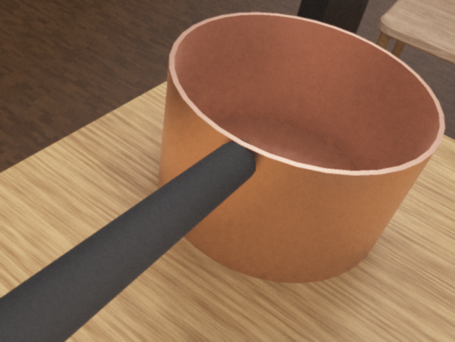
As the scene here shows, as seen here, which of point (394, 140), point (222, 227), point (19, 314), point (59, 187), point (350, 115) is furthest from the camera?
point (350, 115)

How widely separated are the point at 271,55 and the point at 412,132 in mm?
120

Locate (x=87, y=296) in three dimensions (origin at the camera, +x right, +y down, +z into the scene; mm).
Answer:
(-42, 38, 154)

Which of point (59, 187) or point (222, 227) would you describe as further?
point (59, 187)

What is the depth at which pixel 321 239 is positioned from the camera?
0.284 metres

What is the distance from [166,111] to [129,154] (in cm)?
7.9

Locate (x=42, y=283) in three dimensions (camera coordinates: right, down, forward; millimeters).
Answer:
(-54, 33, 148)

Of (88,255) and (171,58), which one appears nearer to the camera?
(88,255)

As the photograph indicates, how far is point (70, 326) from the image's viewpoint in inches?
5.86

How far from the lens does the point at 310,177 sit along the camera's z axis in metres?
0.250

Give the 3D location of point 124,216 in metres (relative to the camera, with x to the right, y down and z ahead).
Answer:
(-0.037, 0.017, 0.184)

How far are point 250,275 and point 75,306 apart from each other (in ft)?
0.567

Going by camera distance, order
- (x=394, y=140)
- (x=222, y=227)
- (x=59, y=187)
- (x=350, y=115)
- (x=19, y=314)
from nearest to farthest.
(x=19, y=314), (x=222, y=227), (x=59, y=187), (x=394, y=140), (x=350, y=115)

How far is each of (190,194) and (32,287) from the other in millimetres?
76

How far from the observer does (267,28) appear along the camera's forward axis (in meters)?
0.373

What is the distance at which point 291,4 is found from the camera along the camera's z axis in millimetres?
2319

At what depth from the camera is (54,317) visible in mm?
143

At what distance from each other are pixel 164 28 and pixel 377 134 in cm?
167.8

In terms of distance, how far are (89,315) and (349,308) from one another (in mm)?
194

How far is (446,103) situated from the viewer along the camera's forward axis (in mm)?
1912

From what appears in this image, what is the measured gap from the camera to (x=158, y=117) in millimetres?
410

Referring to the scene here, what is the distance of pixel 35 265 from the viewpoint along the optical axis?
0.948 feet
